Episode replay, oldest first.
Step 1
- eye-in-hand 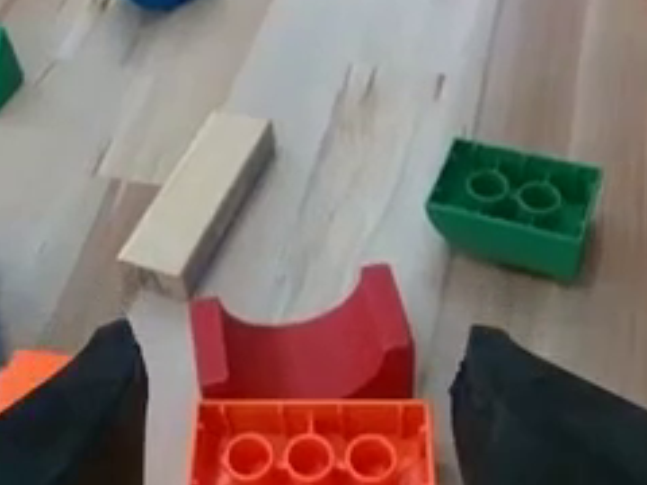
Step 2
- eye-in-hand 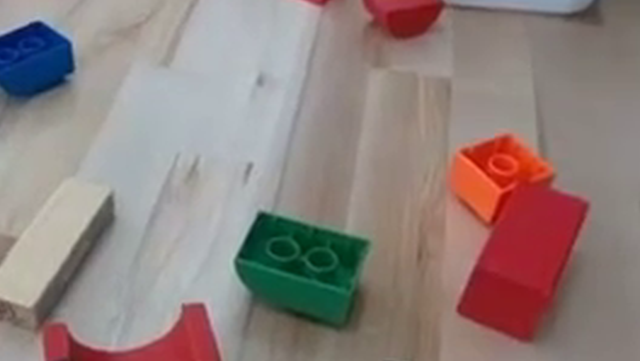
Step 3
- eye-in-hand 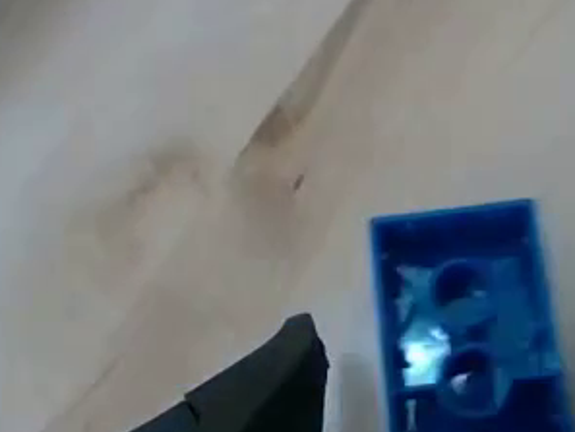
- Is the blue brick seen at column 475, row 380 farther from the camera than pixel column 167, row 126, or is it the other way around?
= pixel column 167, row 126
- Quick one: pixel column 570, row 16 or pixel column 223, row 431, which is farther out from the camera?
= pixel column 570, row 16
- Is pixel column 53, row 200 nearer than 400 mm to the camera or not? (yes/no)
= Yes
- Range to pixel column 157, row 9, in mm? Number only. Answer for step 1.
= 391
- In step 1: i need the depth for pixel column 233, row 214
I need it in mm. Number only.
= 306
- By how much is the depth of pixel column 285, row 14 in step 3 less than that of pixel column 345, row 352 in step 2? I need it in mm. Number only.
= 143
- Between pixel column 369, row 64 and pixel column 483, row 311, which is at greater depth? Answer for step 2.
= pixel column 369, row 64
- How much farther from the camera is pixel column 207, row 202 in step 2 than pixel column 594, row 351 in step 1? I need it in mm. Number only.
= 95
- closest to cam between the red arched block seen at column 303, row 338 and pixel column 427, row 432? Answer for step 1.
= pixel column 427, row 432
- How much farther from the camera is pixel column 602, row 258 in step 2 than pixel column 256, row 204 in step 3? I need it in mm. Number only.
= 220
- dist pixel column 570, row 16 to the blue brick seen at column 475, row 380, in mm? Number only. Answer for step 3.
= 97
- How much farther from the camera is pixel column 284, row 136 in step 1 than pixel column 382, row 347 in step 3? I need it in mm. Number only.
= 226
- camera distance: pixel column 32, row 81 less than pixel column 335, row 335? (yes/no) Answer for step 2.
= No
